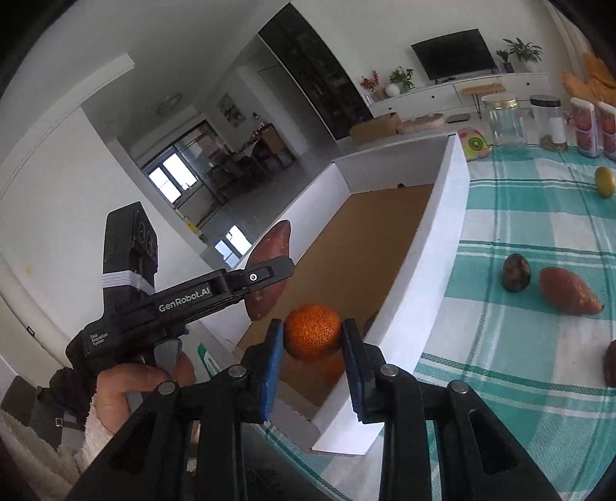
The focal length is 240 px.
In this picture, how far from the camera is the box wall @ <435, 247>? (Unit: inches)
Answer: Estimated at 8.4 inches.
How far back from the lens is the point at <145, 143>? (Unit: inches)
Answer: The point at <145, 143> sits about 132.1 inches away.
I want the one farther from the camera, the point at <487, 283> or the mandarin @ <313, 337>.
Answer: It's the point at <487, 283>.
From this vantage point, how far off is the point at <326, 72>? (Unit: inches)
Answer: Around 93.9 inches.
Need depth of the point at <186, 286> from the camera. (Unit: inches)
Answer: Maybe 4.8 inches.
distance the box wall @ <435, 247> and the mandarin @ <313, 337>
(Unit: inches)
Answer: approx 6.7 inches
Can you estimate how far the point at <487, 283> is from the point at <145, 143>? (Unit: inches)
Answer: Around 207.7 inches, point to point.
